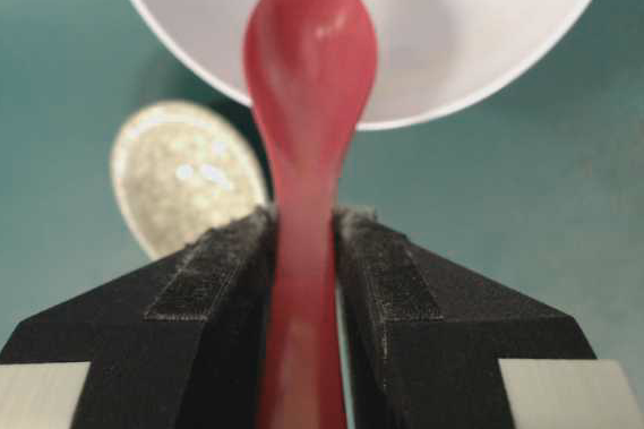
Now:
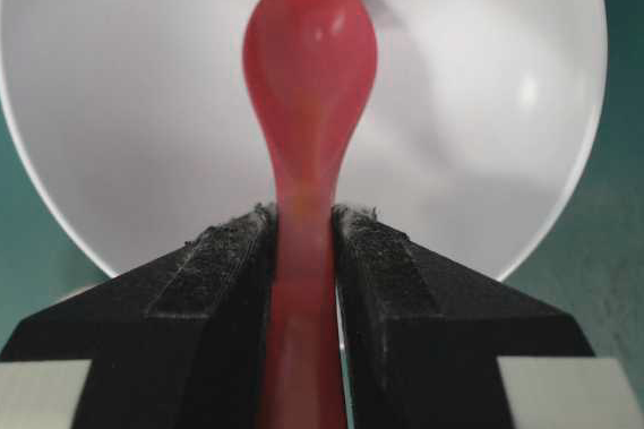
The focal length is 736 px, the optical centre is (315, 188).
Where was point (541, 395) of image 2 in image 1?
on the gripper
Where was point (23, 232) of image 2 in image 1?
[90, 56]
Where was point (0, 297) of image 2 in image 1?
[69, 122]
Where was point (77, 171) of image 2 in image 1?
out of view
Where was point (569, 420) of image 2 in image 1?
on the gripper
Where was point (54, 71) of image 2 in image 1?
out of view
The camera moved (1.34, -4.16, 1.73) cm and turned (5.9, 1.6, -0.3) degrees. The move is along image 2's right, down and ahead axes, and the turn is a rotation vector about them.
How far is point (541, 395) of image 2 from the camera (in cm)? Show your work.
Same point in image 1: it moves with the camera, so can't triangulate
Depth: about 7.4 cm
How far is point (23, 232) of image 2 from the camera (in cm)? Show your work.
Same point in image 1: (90, 56)
Lens distortion: small
Corrected for the turn = (90, 56) rotated by (-5.9, -1.6, 0.3) degrees = (71, 131)
Shift in y = 131 - 232 = -101 px
Pixels from centre = 131 - 188 = -57 px
Depth = (focal length * move down - pixels from centre * move ahead) / shift = (736 * (-4.16) - (-57) * 1.73) / (-101) = (-3061.76 - (-98.61)) / (-101) = -2963.15 / (-101) = 29.3 cm
